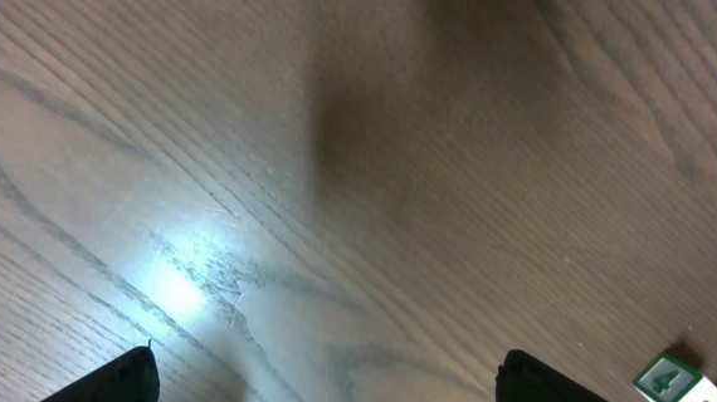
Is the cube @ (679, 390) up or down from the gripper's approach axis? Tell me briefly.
The gripper should go down.
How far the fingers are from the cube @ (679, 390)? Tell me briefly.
Estimated at 26.4cm.
